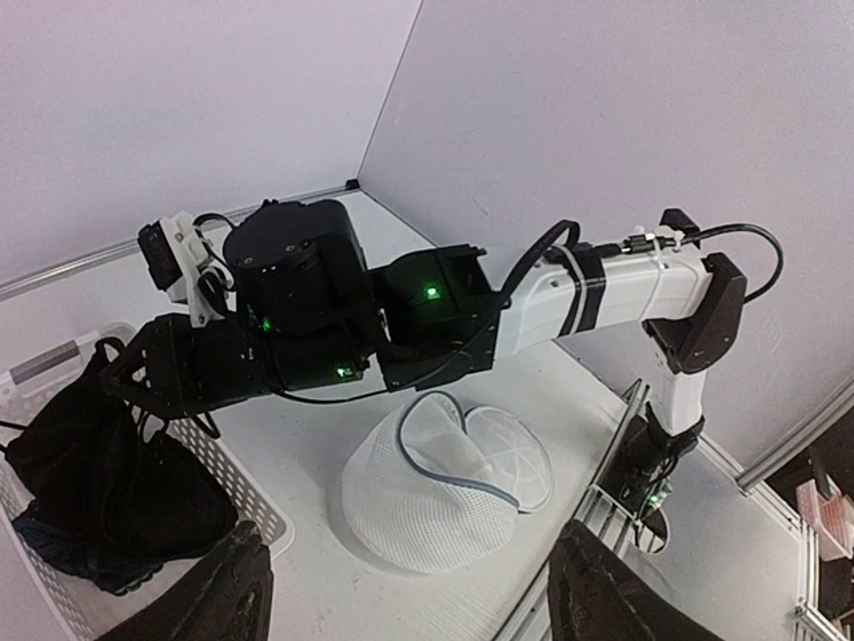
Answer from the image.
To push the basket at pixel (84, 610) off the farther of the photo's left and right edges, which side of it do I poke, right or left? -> left
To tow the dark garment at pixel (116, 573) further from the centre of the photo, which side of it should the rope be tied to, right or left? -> left
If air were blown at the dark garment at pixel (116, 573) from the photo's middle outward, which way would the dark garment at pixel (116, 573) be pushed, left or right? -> left
